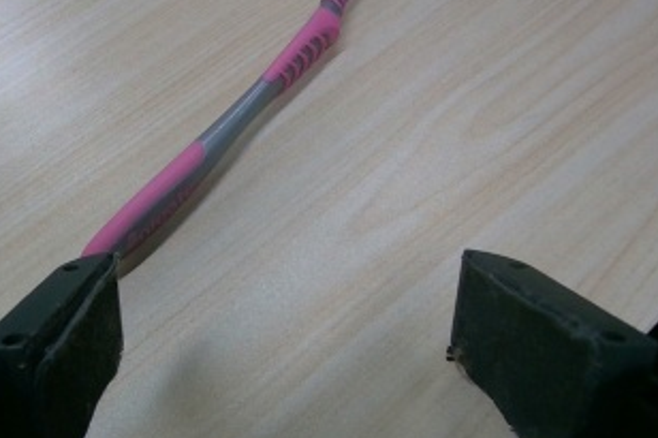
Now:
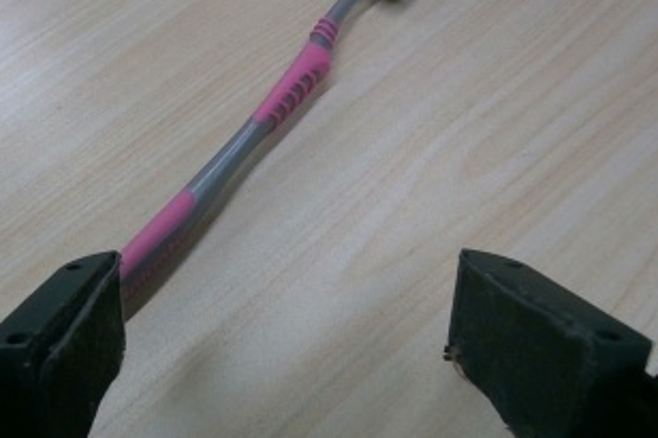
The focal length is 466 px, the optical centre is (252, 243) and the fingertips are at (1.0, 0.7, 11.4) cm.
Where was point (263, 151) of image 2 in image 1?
[272, 111]
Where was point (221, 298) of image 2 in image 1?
[228, 246]
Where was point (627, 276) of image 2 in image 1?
[628, 231]
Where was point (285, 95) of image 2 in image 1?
[295, 56]
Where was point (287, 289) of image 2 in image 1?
[292, 239]
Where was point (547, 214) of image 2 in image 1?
[551, 172]
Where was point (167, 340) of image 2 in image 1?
[173, 287]
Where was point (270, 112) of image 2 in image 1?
[279, 71]
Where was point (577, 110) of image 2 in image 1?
[584, 75]
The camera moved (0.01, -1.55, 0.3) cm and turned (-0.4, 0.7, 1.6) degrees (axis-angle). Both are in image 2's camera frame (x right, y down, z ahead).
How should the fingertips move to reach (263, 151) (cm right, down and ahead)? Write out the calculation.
In image 1: (272, 111)
Lens distortion: small
With the camera's turn undone = (272, 111) rotated by (0.4, -0.7, -1.6) degrees = (263, 107)
Disparity in y = 107 - 151 = -44 px
Pixels from centre = 107 - 243 = -136 px
Depth = (focal length * move down - pixels from centre * move ahead) / disparity = (466 * (-1.55) - (-136) * 0.3) / (-44) = (-722.3 - (-40.8)) / (-44) = -681.5 / (-44) = 15.5 cm
Right of the camera = (x - centre x) * depth / focal length = (263 - 252) * 15.5 / 466 = 0.4 cm
Down from the camera = (y - centre y) * depth / focal length = (151 - 243) * 15.5 / 466 = -3.1 cm
From the fingertips = (right, down, depth) - fingertips = (0.4, -3.1, 15.5) - (1.0, 0.7, 11.4) = (-0.6, -3.8, 4.1) cm
Between the fingers? no
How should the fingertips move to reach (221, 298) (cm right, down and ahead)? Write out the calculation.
In image 1: (228, 246)
Lens distortion: small
With the camera's turn undone = (228, 246) rotated by (0.4, -0.7, -1.6) degrees = (222, 243)
Disparity in y = 243 - 298 = -55 px
Pixels from centre = 243 - 243 = 0 px
Depth = (focal length * move down - pixels from centre * move ahead) / disparity = (466 * (-1.55) - 0 * 0.3) / (-55) = (-722.3 - 0) / (-55) = -722.3 / (-55) = 13.1 cm
Right of the camera = (x - centre x) * depth / focal length = (221 - 252) * 13.1 / 466 = -0.9 cm
Down from the camera = (y - centre y) * depth / focal length = (298 - 243) * 13.1 / 466 = 1.5 cm
From the fingertips = (right, down, depth) - fingertips = (-0.9, 1.5, 13.1) - (1.0, 0.7, 11.4) = (-1.9, 0.8, 1.7) cm
Between the fingers? maybe
